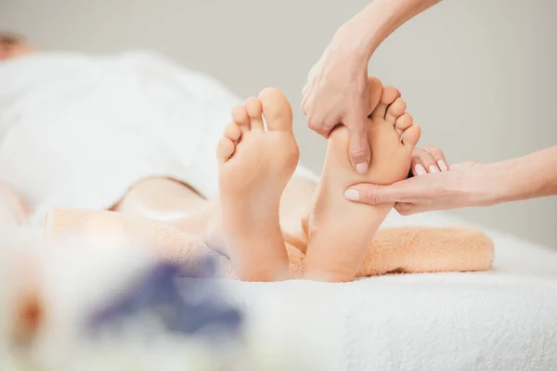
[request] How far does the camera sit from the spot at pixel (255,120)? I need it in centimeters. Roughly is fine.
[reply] About 104 cm.
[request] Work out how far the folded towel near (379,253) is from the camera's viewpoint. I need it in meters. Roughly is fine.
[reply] About 1.11 m.
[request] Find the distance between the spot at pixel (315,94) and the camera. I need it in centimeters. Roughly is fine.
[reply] About 102 cm.
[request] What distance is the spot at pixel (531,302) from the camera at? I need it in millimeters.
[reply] About 869 mm.
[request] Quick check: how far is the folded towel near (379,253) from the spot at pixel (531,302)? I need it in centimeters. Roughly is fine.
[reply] About 27 cm.
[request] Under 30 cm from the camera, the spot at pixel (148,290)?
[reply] No.
